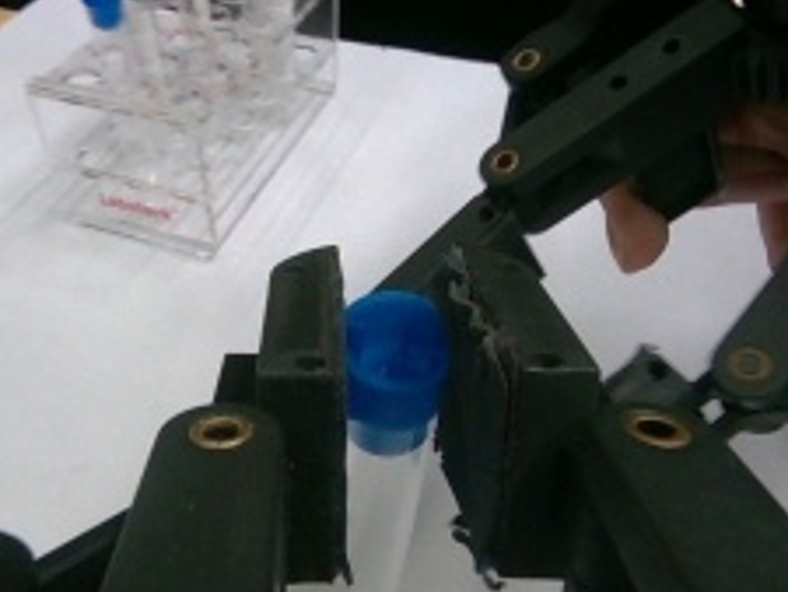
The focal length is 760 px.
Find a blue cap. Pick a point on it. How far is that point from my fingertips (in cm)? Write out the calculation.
Where the fingertips would meet: pixel (387, 338), depth ~ 11.4 cm
Blue cap: pixel (397, 331), depth ~ 9.2 cm
Ahead = object depth - fingertip depth = 9.2 - 11.4 = -2.2 cm
Right of the fingertips ~ -0.1 cm
Down from the fingertips ~ -0.2 cm
Straight-line distance = sqrt(ahead**2 + right**2 + down**2) = sqrt((-2.2)**2 + (-0.1)**2 + (-0.2)**2) = 2.2 cm
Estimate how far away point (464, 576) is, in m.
0.24
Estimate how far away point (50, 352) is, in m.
0.30
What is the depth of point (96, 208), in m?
0.37
